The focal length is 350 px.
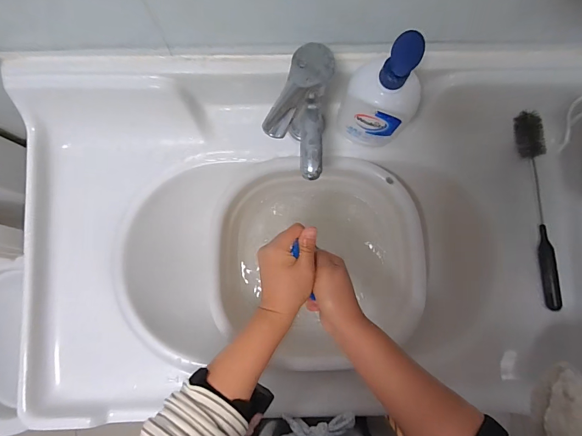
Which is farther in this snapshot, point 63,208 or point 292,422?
point 63,208

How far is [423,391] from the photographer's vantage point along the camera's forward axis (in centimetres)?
32.5

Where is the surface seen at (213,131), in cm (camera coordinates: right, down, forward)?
(-12.1, -13.3, 54.4)

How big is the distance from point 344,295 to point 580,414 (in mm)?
276

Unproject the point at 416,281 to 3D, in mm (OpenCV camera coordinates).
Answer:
(185, 95, 507)

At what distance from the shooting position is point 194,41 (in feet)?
1.442

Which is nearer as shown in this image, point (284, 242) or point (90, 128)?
point (284, 242)

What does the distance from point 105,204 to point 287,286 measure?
33.9cm

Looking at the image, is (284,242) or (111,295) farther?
(111,295)

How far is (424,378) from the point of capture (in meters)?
0.331

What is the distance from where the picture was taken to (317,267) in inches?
15.24

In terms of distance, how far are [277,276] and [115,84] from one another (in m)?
0.380

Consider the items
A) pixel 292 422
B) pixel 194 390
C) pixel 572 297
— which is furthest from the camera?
pixel 572 297

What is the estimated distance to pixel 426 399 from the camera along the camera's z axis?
32.2 cm

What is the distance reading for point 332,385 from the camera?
50.4cm

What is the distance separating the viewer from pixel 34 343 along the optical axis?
0.469 metres

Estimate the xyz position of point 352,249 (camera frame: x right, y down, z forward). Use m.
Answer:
(0.109, 0.058, 0.609)

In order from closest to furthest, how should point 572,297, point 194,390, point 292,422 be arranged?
point 194,390, point 292,422, point 572,297

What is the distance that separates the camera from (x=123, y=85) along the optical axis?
0.514 m

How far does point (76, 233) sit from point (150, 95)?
23.5 cm

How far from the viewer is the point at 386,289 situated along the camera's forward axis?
553 mm

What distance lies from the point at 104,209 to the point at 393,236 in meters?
0.455

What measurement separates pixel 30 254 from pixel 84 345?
0.151 m
